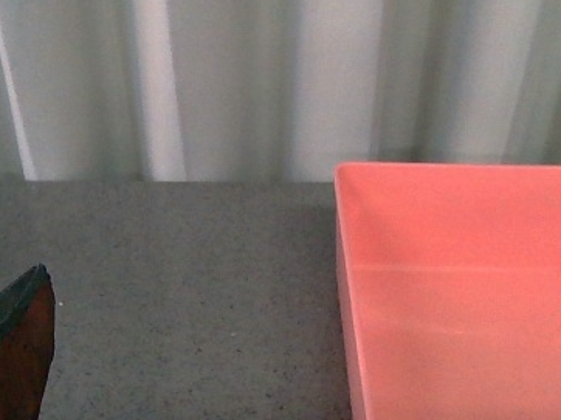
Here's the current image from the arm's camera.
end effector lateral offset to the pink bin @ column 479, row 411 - right by 15.0 centimetres
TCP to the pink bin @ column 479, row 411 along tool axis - 19.3 centimetres
